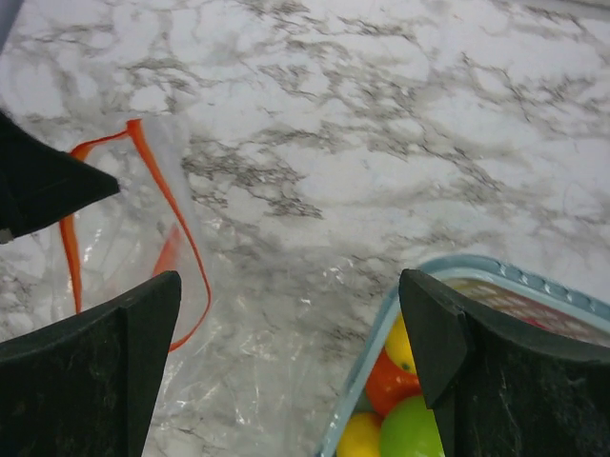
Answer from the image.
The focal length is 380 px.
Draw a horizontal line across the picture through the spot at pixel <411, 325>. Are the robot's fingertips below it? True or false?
False.
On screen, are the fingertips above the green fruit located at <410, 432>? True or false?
True.
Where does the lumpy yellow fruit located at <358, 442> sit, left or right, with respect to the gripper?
The lumpy yellow fruit located at <358, 442> lies to the gripper's right.
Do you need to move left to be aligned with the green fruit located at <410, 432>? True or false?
False.
